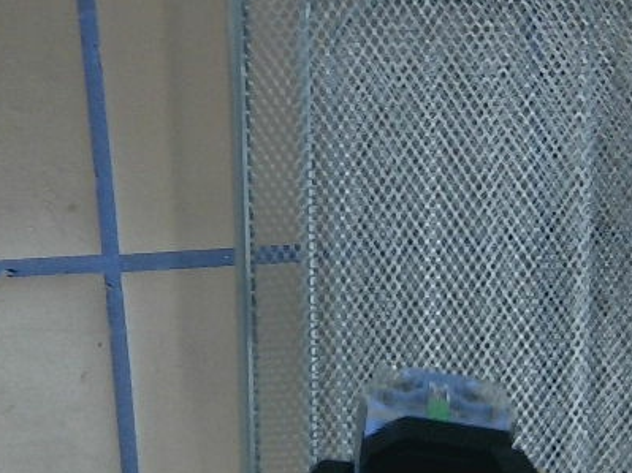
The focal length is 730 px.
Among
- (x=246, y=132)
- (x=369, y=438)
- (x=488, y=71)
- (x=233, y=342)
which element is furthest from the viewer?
(x=233, y=342)

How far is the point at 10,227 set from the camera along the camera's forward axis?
41.9 centimetres

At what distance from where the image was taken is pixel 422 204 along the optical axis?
0.38 meters

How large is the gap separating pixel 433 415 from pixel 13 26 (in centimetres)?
33.8

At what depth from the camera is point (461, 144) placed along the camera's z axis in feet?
1.21

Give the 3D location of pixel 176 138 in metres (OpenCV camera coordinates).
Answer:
(-0.075, -0.053, 0.404)

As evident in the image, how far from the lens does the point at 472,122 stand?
36.5 centimetres

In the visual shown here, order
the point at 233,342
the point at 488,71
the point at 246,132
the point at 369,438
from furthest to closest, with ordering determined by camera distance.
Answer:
the point at 233,342, the point at 488,71, the point at 246,132, the point at 369,438

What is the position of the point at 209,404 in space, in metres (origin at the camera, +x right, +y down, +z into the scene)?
(-0.060, 0.095, 0.421)

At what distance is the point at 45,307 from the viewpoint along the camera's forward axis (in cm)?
42.3

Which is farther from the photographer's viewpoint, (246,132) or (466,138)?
(466,138)

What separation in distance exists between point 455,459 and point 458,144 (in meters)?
0.24

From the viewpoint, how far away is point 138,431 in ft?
1.40

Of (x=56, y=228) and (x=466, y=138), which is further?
(x=56, y=228)

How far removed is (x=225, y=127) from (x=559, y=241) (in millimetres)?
187

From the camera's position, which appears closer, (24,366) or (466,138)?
(466,138)

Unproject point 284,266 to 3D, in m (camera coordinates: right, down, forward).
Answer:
(-0.017, 0.016, 0.403)

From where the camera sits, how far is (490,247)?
37.4 cm

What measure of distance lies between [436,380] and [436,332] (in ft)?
0.65

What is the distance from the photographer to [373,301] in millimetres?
391

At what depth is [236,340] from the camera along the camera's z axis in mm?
415

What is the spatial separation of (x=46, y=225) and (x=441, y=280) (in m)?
0.22

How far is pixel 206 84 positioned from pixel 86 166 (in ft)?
0.27
